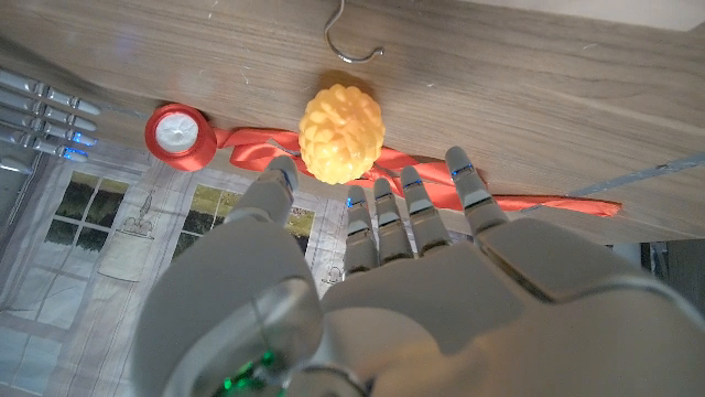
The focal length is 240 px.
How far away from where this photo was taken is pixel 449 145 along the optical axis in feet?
0.976

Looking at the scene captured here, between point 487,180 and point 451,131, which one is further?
point 487,180

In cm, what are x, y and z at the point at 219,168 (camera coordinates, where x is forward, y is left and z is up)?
(68.1, 35.4, 9.3)

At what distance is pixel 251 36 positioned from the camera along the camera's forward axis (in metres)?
0.217

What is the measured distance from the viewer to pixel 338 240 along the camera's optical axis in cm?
67.2

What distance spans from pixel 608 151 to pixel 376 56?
24.3cm

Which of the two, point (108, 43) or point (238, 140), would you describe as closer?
point (108, 43)

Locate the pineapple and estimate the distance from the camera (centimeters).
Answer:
(343, 133), 21.7 centimeters

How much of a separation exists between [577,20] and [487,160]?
0.176m

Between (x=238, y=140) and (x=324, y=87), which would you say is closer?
(x=324, y=87)

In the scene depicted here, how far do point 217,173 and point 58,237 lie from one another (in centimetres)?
44.4

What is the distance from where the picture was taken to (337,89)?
0.739ft

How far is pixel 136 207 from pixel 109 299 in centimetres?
22.4

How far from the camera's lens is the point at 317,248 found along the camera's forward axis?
0.666m

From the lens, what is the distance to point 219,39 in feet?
0.754

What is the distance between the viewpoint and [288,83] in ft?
0.868

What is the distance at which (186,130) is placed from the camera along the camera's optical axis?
1.212ft

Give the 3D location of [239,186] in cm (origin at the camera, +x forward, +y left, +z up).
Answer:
(70.1, 30.8, 4.6)
